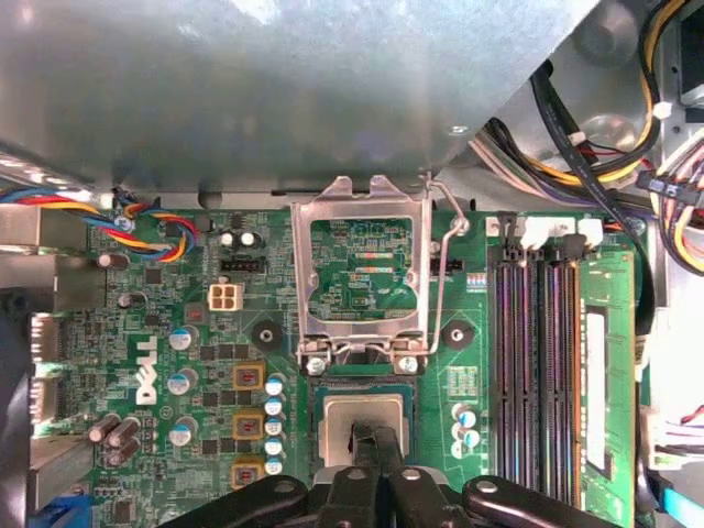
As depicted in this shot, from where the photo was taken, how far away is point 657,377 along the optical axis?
0.603 feet

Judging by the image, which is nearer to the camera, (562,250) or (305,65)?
(305,65)

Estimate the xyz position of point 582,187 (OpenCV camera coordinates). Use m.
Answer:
(0.092, -0.033, 0.172)

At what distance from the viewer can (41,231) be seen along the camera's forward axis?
0.472ft

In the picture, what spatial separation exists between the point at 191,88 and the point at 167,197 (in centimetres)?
10.8

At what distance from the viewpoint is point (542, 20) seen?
62 mm

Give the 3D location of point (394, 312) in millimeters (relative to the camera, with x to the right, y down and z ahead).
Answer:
(17, 17, 174)

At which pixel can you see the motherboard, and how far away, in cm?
(166, 331), 17.1 cm

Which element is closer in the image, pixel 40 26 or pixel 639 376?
pixel 40 26

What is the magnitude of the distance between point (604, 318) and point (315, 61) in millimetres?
133

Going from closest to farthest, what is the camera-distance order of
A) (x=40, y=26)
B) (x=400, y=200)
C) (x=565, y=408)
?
(x=40, y=26), (x=400, y=200), (x=565, y=408)

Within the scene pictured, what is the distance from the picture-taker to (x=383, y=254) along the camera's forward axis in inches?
6.91

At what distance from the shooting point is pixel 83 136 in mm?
114

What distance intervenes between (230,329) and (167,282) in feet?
0.102

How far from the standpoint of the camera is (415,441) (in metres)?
0.173

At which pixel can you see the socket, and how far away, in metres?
(314,422), 0.169 metres

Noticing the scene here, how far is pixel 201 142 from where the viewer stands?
118 mm

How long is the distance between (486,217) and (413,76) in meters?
0.107

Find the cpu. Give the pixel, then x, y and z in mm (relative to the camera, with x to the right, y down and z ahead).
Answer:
[363,413], at (4, 55, 165)

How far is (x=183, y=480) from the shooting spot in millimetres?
169

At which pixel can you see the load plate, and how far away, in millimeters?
(361,329), 167 millimeters
